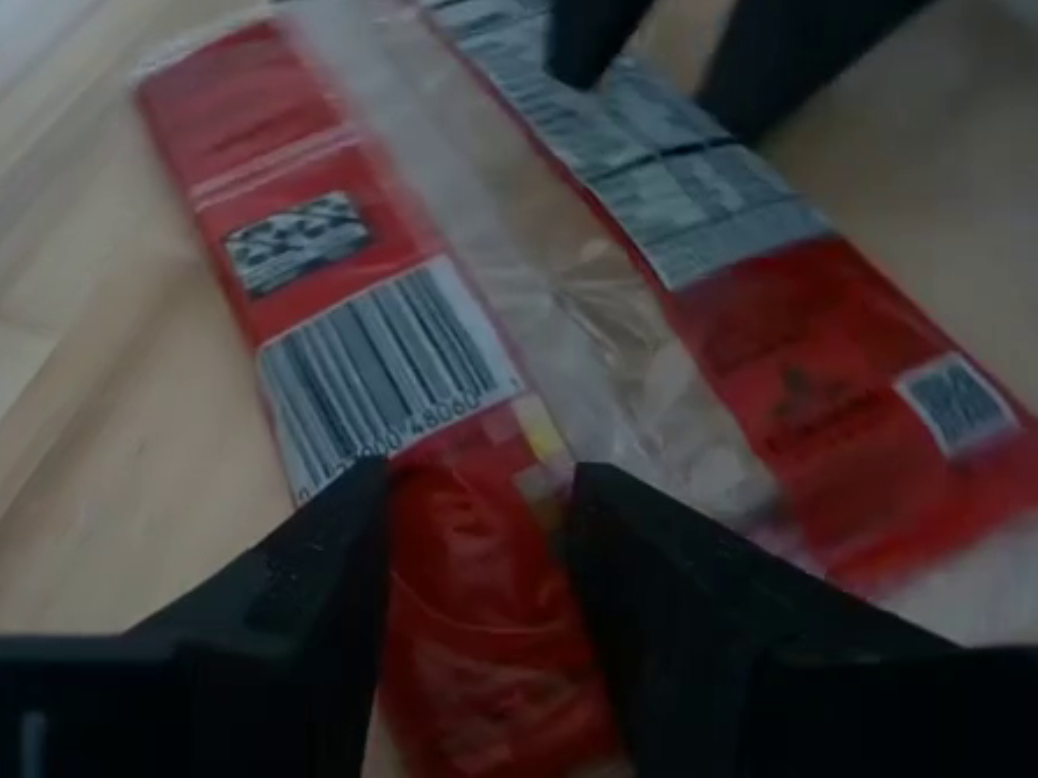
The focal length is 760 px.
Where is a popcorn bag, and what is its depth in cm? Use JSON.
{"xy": [542, 289], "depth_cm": 11.6}
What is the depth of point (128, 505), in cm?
11.0
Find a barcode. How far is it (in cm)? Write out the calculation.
Pixel: (393, 363)
Edges: (278, 424), (487, 318)
Span in the image = √((487 - 278)² + (424 - 318)²) = 234 px
Actual span ≈ 3.5 cm
Depth = focal length × actual span / span in the image = 760 × 3.5 / 234 = 11.4 cm
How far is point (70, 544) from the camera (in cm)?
10.9
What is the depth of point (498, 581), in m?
0.09
